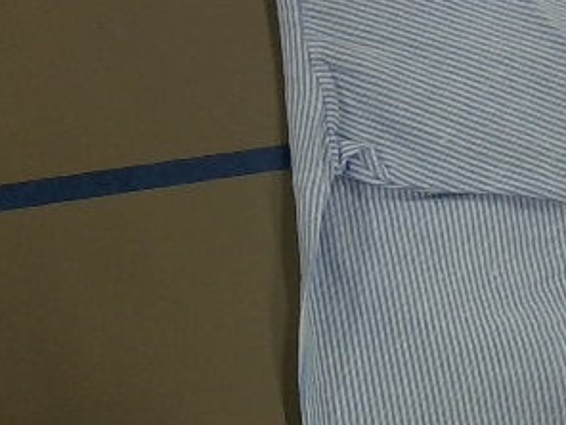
Please compute the straight-line distance between the point at (490, 196) and the point at (475, 119). In m, please. Digits only.
0.030

What's the distance to the point at (83, 133) from the camera position? In m, please. Digits only.
0.342

Looking at this photo, what's the depth of the point at (490, 196)? In m, please. Digits only.
0.331

what is distance of the point at (410, 376) to the camera
In m, please. Digits only.
0.309

Camera-to-point at (433, 167) range? In m, please. Digits only.
0.330

Let me know the depth of the point at (480, 318). In m, please. Digits only.
0.313

what is distance of the point at (477, 291) to the camera
In m, please. Digits only.
0.318

Need depth of the point at (475, 119) from the camera. In m, please. Digits only.
0.334

